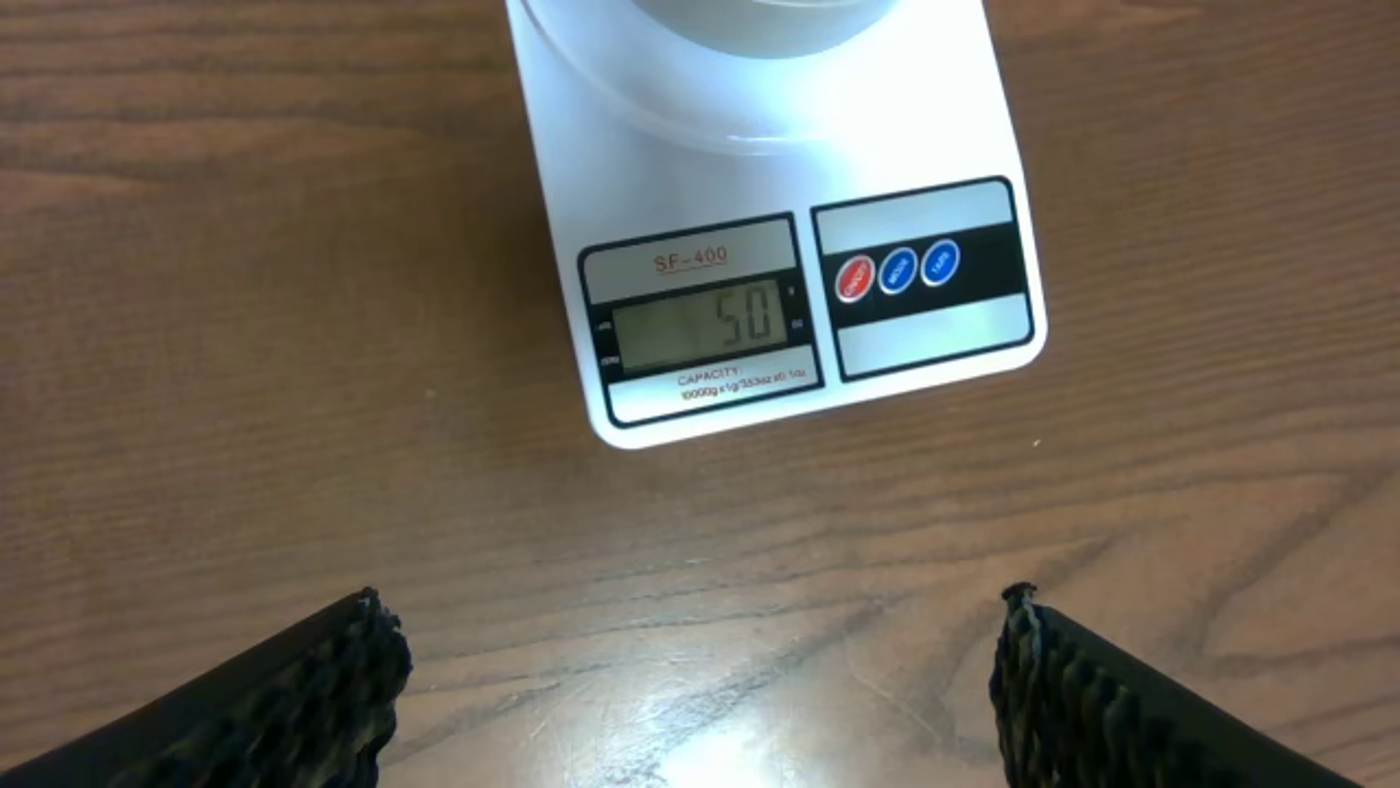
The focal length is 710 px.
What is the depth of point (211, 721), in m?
0.07
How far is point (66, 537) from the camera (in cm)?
20.9
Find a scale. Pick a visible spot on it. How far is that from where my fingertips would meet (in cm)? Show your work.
Where the fingertips would meet: at (698, 647), depth ≈ 9.5 cm
Scale: at (784, 193), depth ≈ 21.9 cm
Forward = object depth − fingertip depth = 21.9 − 9.5 = 12.4 cm
Right of the fingertips ≈ 2.5 cm
Down from the fingertips ≈ -9.6 cm
Distance = √(forward² + right² + down²) = √(12.4² + 2.5² + (-9.6)²) = 15.9 cm
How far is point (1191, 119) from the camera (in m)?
0.26
